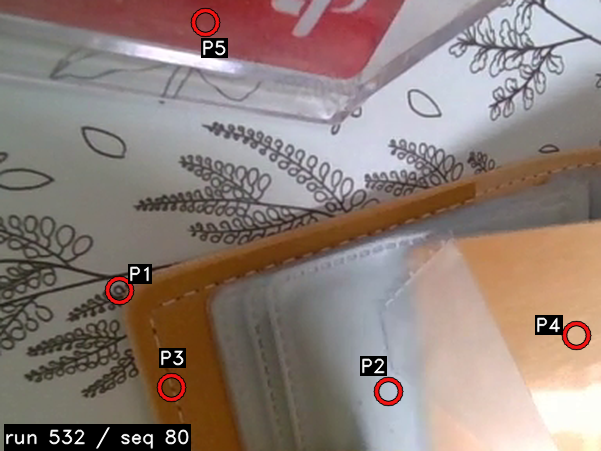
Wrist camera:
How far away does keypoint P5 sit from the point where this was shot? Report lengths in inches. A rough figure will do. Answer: Roughly 3 inches
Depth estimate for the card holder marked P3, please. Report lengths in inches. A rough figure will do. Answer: Roughly 3 inches
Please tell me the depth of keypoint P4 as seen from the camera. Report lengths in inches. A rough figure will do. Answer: Roughly 3 inches
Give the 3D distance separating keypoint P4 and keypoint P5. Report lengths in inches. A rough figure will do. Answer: Roughly 3 inches
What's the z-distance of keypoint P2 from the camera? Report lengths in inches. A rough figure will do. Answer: Roughly 4 inches
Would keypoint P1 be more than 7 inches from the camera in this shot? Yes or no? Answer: No
